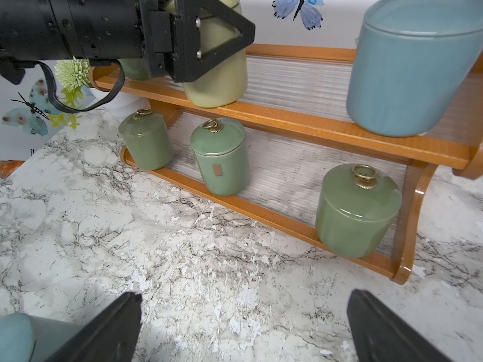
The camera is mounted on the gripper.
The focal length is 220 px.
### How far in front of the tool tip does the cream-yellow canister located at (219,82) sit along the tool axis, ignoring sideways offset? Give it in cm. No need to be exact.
Approximately 19 cm

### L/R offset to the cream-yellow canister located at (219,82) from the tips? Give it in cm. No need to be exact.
Left by 3 cm

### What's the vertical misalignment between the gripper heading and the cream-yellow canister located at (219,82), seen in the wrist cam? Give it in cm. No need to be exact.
Up by 7 cm

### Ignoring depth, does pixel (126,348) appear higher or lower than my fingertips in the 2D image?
Lower

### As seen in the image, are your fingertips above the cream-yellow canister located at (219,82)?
No

